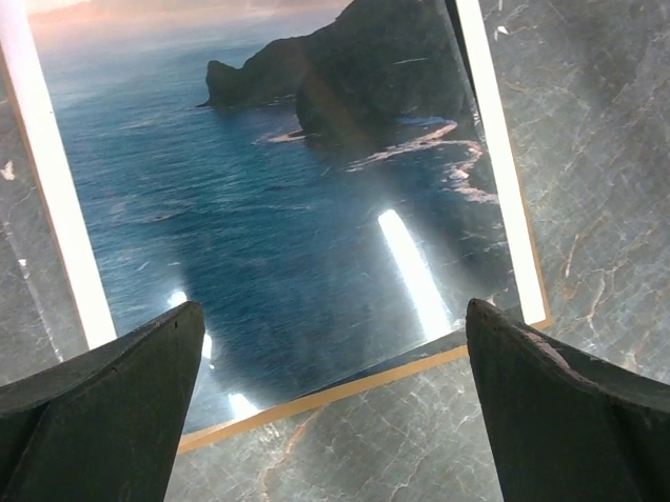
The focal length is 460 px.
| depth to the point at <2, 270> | 10 inches. |
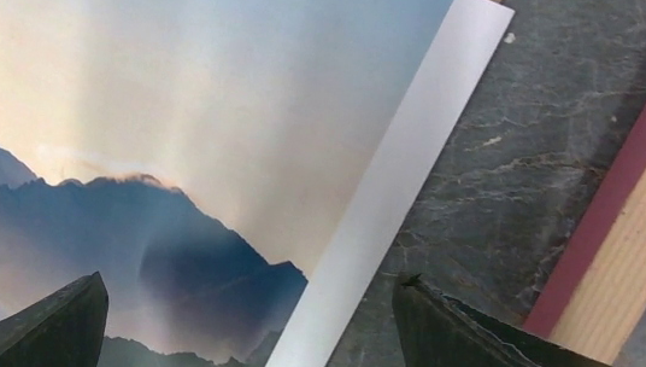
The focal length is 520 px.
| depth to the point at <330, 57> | 6 inches. |
